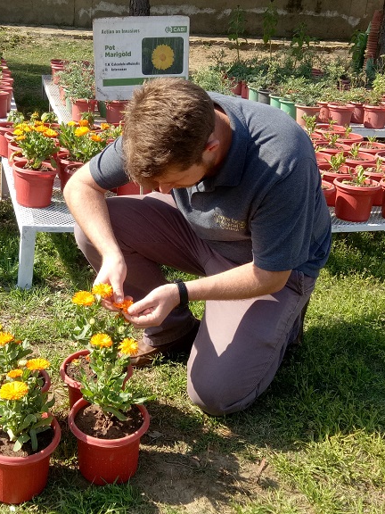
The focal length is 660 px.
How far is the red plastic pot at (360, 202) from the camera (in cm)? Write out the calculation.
Edge pixels: (335, 188), (380, 188)
Physical size ≈ 26.3 cm
Size in pixels = 380 − 335 = 45 px
Depth = focal length × physical size ÷ size in pixels = 660 × 26.3 ÷ 45 = 385.7 cm
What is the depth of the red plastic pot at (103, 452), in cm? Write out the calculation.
Edge pixels: (91, 404), (91, 482)
Physical size ≈ 26.4 cm
Size in pixels = 482 − 404 = 78 px
Depth = focal length × physical size ÷ size in pixels = 660 × 26.4 ÷ 78 = 223.4 cm
